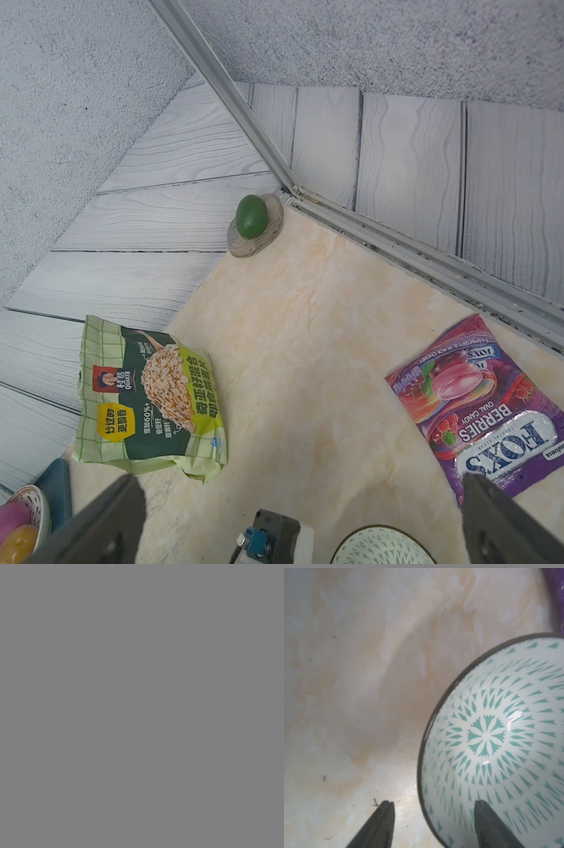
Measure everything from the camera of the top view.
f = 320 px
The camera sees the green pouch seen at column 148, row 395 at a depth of 42cm.
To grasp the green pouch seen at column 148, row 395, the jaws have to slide left.
